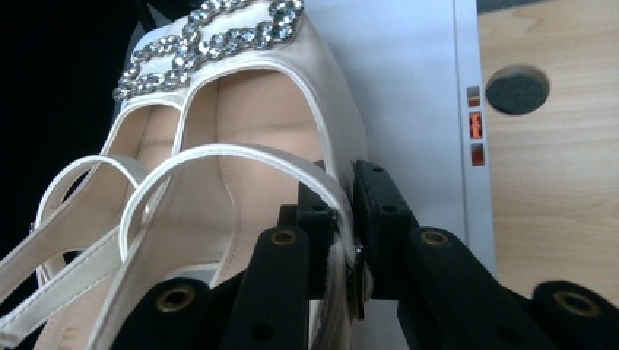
Q1. Compute the depth of pixel (x=587, y=271) in camera coordinates.
[A] 110.8 centimetres
[B] 11.1 centimetres
[C] 51.5 centimetres
[D] 23.9 centimetres
A1. D

Q2. What's the depth of pixel (x=517, y=19) in this frame?
[A] 12.0 centimetres
[B] 18.9 centimetres
[C] 29.7 centimetres
A2. C

Q3. Depth estimate for pixel (x=537, y=185), please.
[A] 26.3 centimetres
[B] 15.4 centimetres
A3. A

